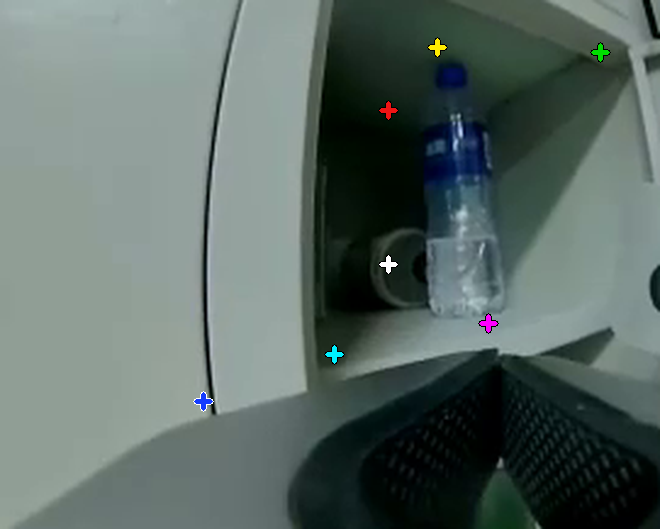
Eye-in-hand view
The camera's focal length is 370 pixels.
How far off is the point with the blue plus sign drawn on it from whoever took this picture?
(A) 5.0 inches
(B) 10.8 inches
A
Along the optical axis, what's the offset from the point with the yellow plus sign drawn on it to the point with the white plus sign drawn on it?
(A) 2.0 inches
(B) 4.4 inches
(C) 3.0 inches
B
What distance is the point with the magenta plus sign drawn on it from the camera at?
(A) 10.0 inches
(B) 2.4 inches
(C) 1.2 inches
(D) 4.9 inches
A
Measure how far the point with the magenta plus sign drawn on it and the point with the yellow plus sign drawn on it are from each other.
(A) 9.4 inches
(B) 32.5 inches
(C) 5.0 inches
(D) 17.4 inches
A
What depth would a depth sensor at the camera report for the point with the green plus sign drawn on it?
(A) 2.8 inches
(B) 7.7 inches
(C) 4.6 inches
B
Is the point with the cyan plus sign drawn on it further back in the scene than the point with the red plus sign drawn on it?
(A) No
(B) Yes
A
